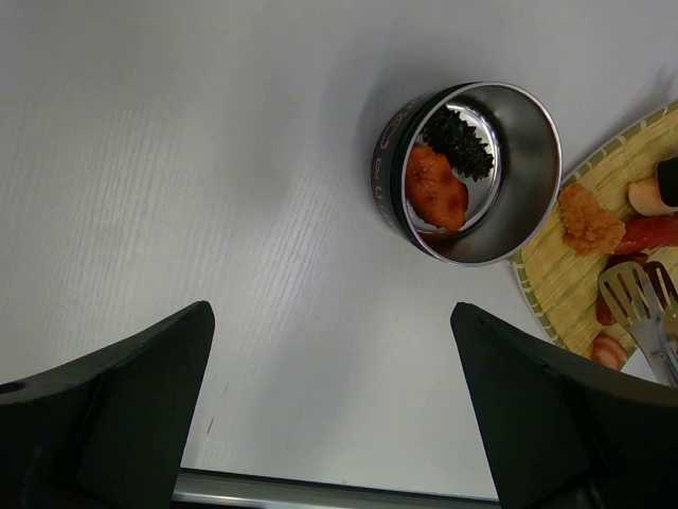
**what depth is the spot at 387,423 at
Answer in cm.**
37.7 cm

**How do the spot at 328,128 and the spot at 400,277 compare, which is closer to the camera?**
the spot at 328,128

**From this vantage point, how far off is the spot at 524,285 in cm?**
35.8 cm

**Depth estimate for the spot at 411,331, please. Answer in cm.**
35.5 cm

**Relative to the camera, is the spot at 492,416 farther off than the spot at 186,284?**
no

**Estimate the true distance between the spot at 411,331 and the spot at 524,285. Answer in cm.**
10.7 cm

